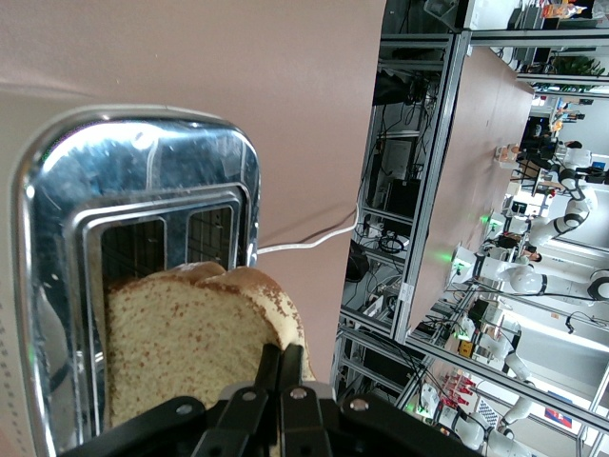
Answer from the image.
Query: Find the distance between the toaster at (143, 181) and the camera. Round it.
Result: 18 centimetres.
Query: Find the distance between the spot at pixel (234, 373) and the camera. Round it.
Result: 17 centimetres.
Query: Find the distance between the spot at pixel (200, 404) and the camera. Round it.
Result: 11 centimetres.
Query: Find the distance between the bread at (190, 338) and the camera. Round it.
Result: 18 centimetres.
Query: Find the distance between the spot at pixel (176, 181) and the camera. Round it.
Result: 20 centimetres.
